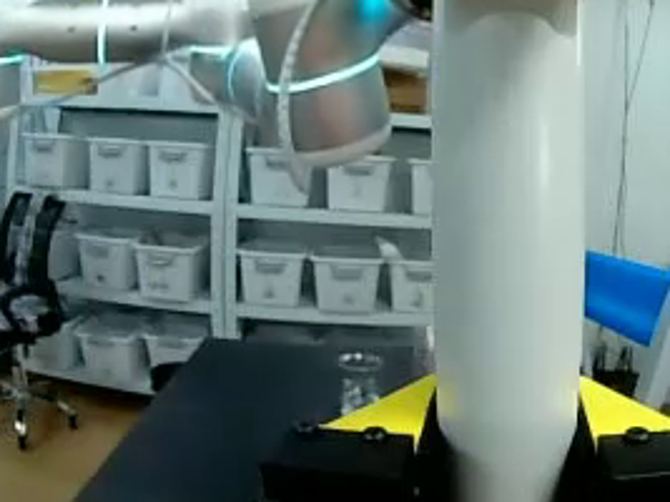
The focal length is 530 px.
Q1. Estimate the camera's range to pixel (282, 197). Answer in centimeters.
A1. 220.7 centimeters

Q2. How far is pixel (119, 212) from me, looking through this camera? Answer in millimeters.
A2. 2644 millimeters

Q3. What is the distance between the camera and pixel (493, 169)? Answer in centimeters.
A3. 7.7 centimeters

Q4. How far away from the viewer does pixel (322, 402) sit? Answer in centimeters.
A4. 78.6 centimeters

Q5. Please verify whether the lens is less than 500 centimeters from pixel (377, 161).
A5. Yes

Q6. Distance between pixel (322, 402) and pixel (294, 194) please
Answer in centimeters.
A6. 149.2 centimeters

